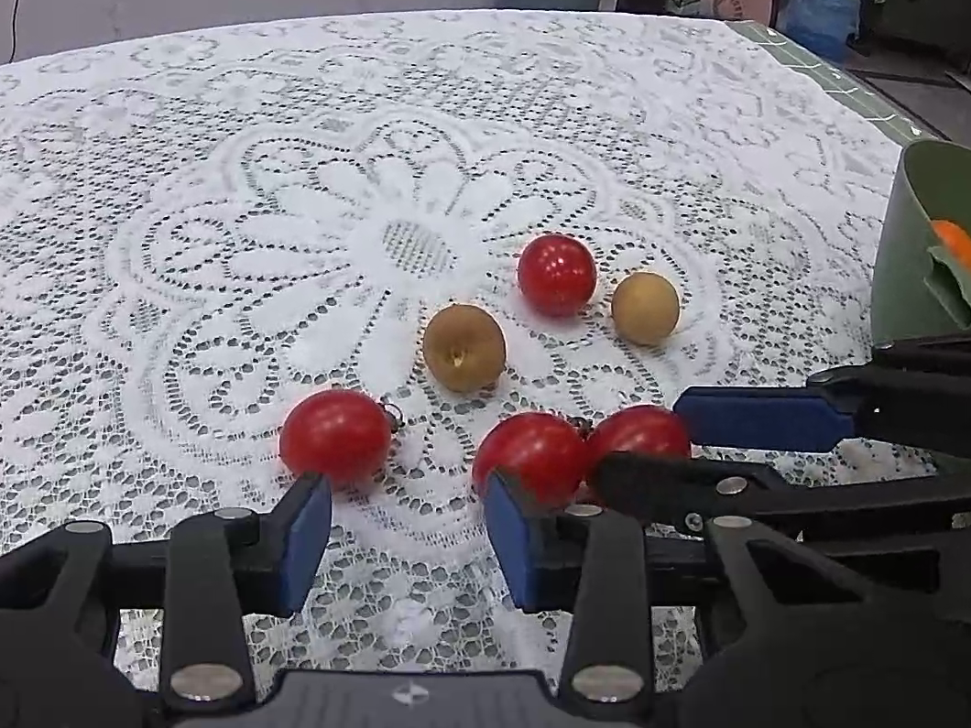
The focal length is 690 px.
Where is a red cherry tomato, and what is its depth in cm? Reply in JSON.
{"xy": [555, 274], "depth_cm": 24.0}
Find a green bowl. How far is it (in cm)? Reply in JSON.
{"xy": [927, 294], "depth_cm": 18.2}
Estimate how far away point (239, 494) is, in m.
0.189
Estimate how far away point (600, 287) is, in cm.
26.9
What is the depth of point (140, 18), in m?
1.299
